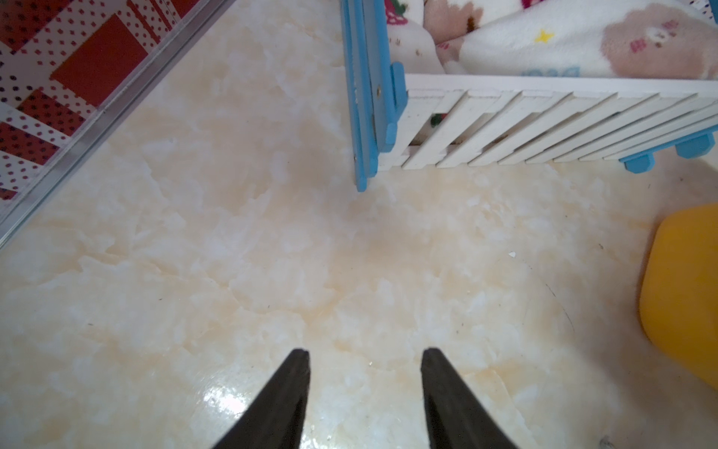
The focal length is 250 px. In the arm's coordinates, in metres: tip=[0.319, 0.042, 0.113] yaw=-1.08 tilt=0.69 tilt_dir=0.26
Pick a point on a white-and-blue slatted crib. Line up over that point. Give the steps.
White-and-blue slatted crib: pixel (543, 117)
Where the gripper would land: (337, 318)
Gap right in the picture ≈ 0.118 m
Gap up in the picture ≈ 0.122 m
Picture right, in the arm's axes = (cos(yaw), sin(yaw)) = (cos(-1.08), sin(-1.08)) = (0.471, -0.882)
Picture up, in the arm's axes = (-sin(yaw), cos(yaw)) = (0.882, 0.471)
Move = gap right × picture right + gap up × picture up = 0.118 × (0.471, -0.882) + 0.122 × (0.882, 0.471) = (0.163, -0.047) m
Target = tip + move = (0.319, 0.042) + (0.163, -0.047) = (0.482, -0.005) m
Length of the move = √(0.163² + (-0.047)²) = 0.170 m
Lined up already (within 0.02 m)? 0.170 ≥ 0.02, so no
